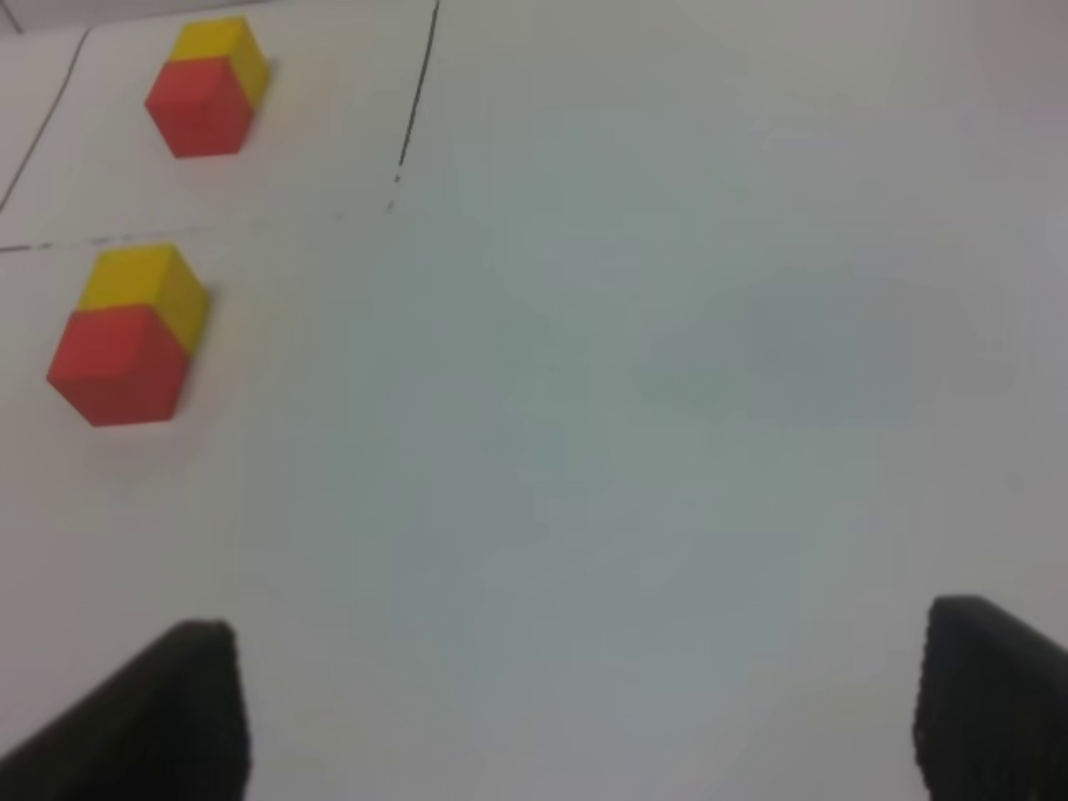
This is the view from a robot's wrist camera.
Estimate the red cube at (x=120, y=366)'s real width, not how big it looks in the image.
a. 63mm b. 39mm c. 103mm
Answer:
a. 63mm
